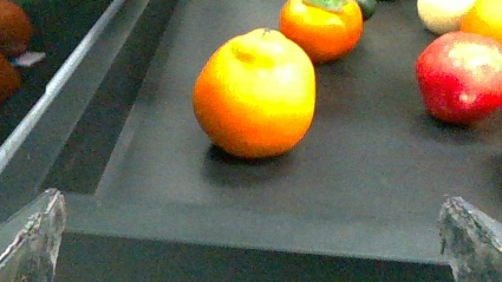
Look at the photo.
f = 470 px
fingers to the orange @ (253, 96) forward along the tool axis: 20 cm
the orange @ (253, 96) left-right offset relative to the gripper: 2 cm right
